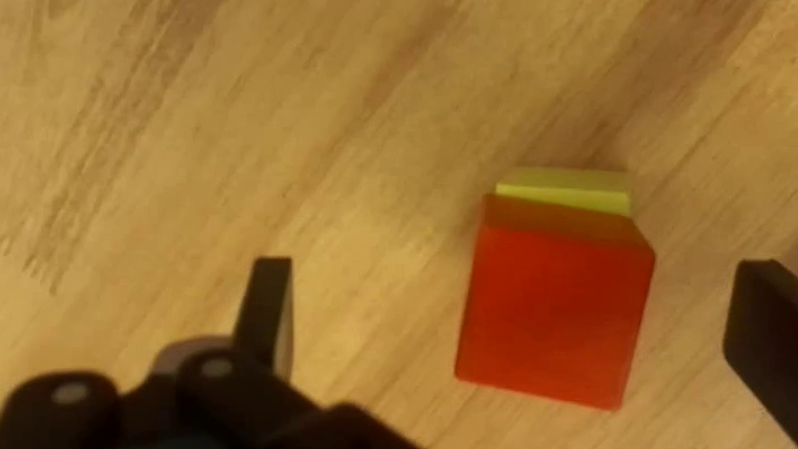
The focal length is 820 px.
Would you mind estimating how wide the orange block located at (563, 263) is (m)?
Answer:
0.032 m or so.
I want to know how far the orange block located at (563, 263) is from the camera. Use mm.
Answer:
Maybe 156 mm.
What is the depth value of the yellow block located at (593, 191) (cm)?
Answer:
Looks like 17.7 cm.
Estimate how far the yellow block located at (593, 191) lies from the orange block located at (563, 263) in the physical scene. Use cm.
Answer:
About 2.8 cm, straight-line.
